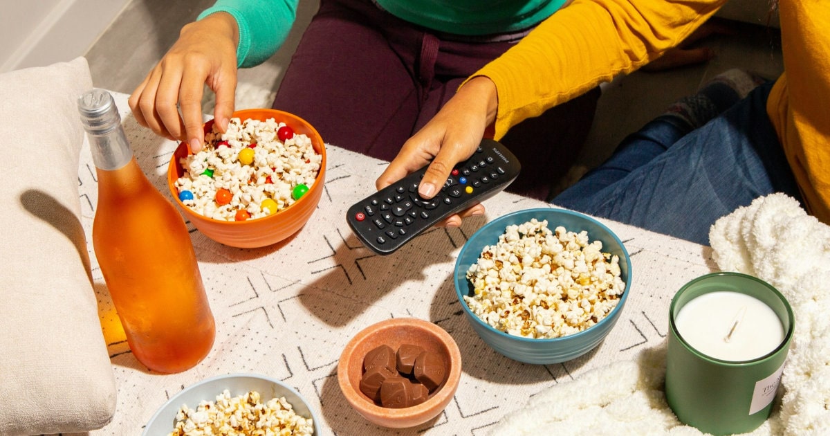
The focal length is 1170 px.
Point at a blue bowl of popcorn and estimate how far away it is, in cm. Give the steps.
Position in the image: (543, 284)
Endpoints: (456, 289), (630, 279)
Size in pixels = √((630 - 456)² + (289 - 279)²) = 174 px
Physical size ≈ 14.6 cm
Depth = focal length · physical size / size in pixels = 1170 · 14.6 / 174 = 98.2 cm
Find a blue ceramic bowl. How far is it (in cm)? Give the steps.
Position in the image: (541, 344)
Endpoints: (531, 362), (551, 208)
Size in pixels = √((551 - 531)² + (362 - 208)²) = 155 px
Physical size ≈ 12.8 cm
Depth = focal length · physical size / size in pixels = 1170 · 12.8 / 155 = 96.6 cm
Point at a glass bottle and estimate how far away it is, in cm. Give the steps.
Position in the image: (142, 250)
Endpoints: (90, 91), (182, 370)
Size in pixels = √((182 - 90)² + (370 - 91)²) = 294 px
Physical size ≈ 23.3 cm
Depth = focal length · physical size / size in pixels = 1170 · 23.3 / 294 = 92.7 cm
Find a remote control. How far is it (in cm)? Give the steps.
Position in the image: (422, 213)
Endpoints: (354, 233), (515, 158)
Size in pixels = √((515 - 354)² + (233 - 158)²) = 178 px
Physical size ≈ 15.4 cm
Depth = focal length · physical size / size in pixels = 1170 · 15.4 / 178 = 101.2 cm
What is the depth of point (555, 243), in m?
0.998
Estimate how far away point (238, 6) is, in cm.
125.4
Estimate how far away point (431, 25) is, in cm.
136.7
